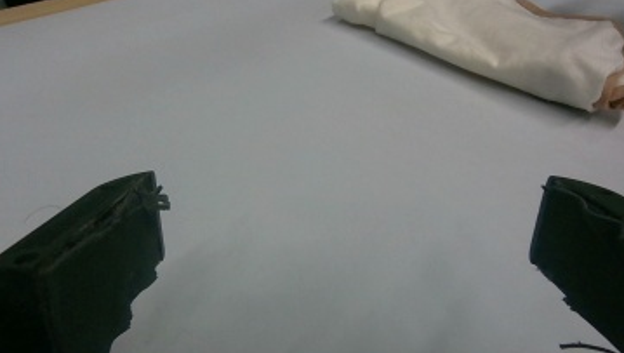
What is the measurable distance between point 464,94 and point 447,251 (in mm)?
130

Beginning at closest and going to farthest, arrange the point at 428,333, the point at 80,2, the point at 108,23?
1. the point at 428,333
2. the point at 108,23
3. the point at 80,2

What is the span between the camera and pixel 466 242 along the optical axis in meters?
0.17

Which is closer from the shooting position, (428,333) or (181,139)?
(428,333)

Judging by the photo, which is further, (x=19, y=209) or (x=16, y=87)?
(x=16, y=87)

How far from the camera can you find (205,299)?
0.14m

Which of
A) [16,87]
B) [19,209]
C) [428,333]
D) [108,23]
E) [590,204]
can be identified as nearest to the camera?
[590,204]

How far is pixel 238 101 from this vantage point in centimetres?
23.6

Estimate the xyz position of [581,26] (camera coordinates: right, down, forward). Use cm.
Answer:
(19.1, -10.6, 26.5)

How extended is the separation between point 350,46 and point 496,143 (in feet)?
0.45

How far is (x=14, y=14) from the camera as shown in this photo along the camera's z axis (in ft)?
1.20

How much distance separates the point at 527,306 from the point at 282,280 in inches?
3.77

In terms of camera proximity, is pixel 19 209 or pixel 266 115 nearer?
pixel 19 209

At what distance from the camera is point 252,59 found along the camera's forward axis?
27.4 cm

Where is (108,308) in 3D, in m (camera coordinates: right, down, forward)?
(-0.037, 0.024, 0.068)

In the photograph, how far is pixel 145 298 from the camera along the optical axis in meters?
0.14

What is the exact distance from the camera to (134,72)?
259mm

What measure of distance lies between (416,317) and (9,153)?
0.714 ft

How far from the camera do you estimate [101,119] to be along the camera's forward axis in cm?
22.1

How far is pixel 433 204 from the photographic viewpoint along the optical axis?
181 mm

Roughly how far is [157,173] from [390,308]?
0.13 metres

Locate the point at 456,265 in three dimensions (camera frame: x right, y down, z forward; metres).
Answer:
(0.060, 0.037, 0.158)

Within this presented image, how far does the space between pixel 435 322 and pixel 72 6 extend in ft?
1.46
